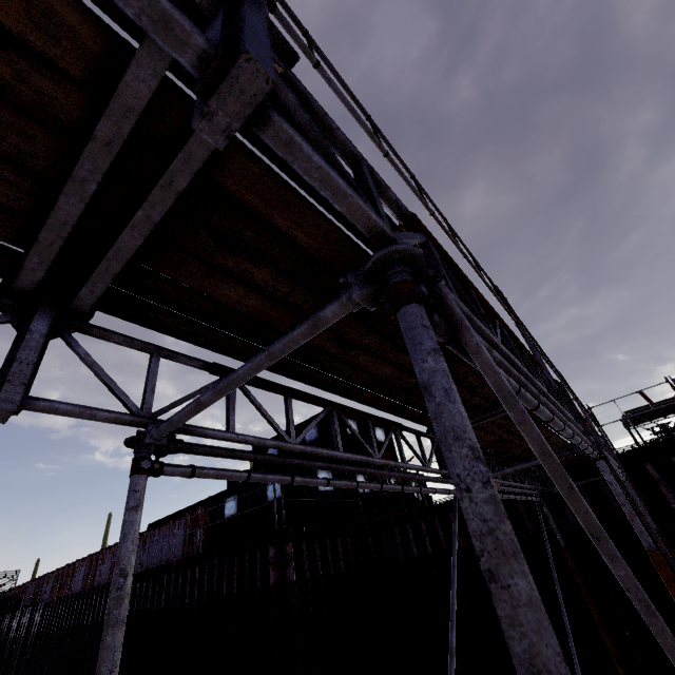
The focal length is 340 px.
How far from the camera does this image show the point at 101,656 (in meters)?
1.20

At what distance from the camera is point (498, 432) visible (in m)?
4.80

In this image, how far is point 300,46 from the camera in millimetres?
1584

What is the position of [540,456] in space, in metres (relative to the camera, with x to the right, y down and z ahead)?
(0.63, 0.37, 1.05)

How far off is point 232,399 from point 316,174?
1.66 m

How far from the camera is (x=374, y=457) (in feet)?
9.82

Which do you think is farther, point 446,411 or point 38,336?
point 38,336

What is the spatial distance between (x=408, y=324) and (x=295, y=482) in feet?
5.91

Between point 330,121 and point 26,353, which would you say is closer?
point 330,121

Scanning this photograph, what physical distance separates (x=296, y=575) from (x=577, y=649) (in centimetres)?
660

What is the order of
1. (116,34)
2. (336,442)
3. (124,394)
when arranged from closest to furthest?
(116,34), (124,394), (336,442)

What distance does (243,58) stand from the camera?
535 mm

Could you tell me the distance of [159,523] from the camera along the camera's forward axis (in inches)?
698

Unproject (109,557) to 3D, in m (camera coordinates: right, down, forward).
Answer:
(-13.62, 13.11, 20.12)

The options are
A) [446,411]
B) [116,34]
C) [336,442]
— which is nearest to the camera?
[446,411]

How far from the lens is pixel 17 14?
827 millimetres

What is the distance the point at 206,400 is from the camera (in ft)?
4.50

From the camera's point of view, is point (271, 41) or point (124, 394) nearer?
point (271, 41)

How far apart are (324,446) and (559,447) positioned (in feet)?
34.8

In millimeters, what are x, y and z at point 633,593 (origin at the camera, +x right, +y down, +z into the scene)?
(937, 810, 1069)

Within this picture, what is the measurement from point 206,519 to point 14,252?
1699cm

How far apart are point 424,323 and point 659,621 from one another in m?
1.27

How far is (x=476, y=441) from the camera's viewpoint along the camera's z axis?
66 centimetres
